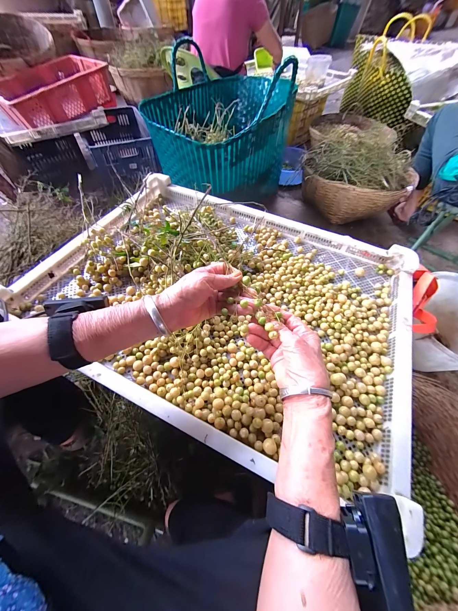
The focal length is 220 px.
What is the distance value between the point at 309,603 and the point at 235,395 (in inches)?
9.44

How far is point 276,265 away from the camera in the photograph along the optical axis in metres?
0.563

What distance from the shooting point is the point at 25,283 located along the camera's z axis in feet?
1.558

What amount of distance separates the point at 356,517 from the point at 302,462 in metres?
0.053

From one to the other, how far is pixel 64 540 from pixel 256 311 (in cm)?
32.4

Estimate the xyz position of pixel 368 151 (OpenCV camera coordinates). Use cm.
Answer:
(62.9, -69.7, 98.1)

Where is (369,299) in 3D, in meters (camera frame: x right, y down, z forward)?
(0.328, -0.014, 0.506)

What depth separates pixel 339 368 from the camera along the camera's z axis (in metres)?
0.425

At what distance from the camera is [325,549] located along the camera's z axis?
0.169m

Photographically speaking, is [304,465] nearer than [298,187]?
Yes

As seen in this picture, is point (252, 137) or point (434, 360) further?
point (252, 137)

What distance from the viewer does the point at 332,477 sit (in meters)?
0.203

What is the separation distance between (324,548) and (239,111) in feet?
4.997

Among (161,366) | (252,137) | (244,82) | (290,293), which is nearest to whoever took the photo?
(161,366)

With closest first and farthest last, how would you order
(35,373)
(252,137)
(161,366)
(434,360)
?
(35,373) < (161,366) < (434,360) < (252,137)

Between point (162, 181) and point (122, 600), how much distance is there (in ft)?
2.753

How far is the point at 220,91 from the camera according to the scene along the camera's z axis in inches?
41.47

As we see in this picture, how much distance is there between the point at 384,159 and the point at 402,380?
1001mm

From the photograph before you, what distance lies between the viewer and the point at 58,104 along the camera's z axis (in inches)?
39.75

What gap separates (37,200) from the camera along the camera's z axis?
0.619 meters

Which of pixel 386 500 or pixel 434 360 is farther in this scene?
pixel 434 360

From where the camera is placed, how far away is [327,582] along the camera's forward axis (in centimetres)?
15.8

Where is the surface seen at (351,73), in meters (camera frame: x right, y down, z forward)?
(0.719, -1.362, 1.274)
